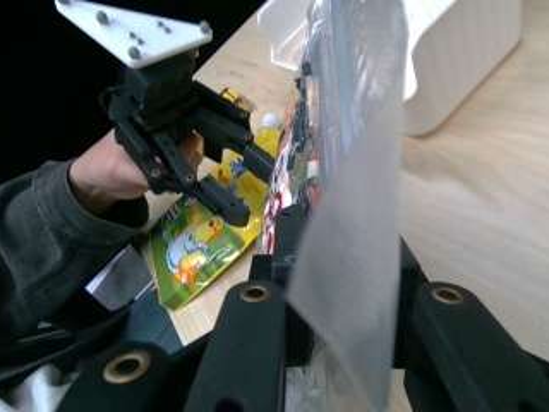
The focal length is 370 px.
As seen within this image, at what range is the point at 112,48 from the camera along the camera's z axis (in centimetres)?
24.2

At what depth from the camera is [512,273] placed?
0.208m

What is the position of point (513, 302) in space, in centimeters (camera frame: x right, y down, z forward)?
(13.3, 5.4, 20.0)

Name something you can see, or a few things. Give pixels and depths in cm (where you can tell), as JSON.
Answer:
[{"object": "snack bag", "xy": [352, 172]}, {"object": "yellow pouch", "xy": [203, 236], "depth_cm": 35.8}]

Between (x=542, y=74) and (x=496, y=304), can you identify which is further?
(x=542, y=74)

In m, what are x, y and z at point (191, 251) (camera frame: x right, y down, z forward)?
(-0.078, 0.043, 0.358)

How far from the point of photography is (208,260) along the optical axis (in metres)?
0.342

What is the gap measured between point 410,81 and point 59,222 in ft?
1.197

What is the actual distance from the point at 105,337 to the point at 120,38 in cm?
43.9

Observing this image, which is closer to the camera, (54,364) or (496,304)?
(496,304)

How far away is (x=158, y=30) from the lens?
25.7cm

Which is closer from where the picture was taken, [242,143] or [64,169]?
[242,143]

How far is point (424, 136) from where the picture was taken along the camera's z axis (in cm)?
30.1

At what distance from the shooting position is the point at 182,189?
263 millimetres

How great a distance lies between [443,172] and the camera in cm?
27.2

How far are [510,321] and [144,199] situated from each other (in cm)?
38.6

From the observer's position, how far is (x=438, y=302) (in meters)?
0.067

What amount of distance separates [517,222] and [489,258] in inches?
1.13
